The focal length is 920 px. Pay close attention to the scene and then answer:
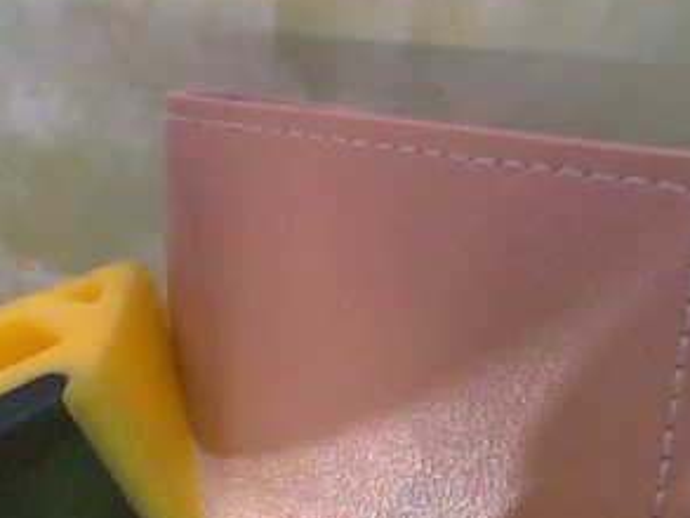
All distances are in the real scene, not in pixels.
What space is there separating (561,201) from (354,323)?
29mm

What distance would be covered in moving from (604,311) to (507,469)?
0.02 metres

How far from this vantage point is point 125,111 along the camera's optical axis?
0.14 metres

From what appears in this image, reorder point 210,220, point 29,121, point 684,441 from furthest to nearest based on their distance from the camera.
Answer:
point 29,121 → point 210,220 → point 684,441

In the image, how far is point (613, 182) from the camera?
0.09 m

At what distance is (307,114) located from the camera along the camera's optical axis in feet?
0.34

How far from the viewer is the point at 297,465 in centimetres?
11.5

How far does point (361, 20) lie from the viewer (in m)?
0.11

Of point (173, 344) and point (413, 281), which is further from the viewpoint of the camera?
point (173, 344)

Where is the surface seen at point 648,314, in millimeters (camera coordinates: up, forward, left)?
(-5, 85, -28)

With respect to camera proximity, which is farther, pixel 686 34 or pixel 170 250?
pixel 170 250

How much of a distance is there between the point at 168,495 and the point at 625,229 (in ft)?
0.20

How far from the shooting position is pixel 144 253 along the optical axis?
5.68 inches

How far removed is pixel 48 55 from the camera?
0.492 ft

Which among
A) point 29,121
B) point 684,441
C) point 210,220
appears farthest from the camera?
point 29,121

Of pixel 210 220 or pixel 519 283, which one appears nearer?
pixel 519 283

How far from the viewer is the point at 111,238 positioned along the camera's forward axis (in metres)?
0.15

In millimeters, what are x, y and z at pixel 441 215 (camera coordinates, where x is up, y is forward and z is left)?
(5, 95, -10)

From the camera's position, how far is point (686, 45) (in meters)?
0.09

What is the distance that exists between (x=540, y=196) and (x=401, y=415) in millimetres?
31

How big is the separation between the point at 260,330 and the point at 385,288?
0.02 metres

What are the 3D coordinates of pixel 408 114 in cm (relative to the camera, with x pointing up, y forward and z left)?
(1.7, 11.0, -0.8)

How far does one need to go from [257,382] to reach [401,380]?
0.02 meters
